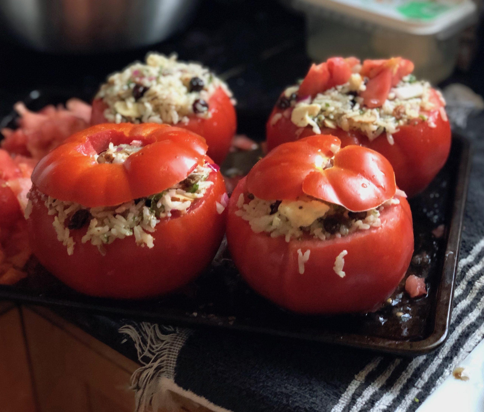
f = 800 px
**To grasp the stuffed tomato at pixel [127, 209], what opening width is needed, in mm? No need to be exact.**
about 92 mm

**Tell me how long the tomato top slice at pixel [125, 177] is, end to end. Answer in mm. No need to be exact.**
about 80 mm

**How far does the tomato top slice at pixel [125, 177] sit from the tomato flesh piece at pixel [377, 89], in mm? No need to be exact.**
about 151 mm

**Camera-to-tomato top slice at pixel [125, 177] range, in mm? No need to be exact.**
about 359 mm

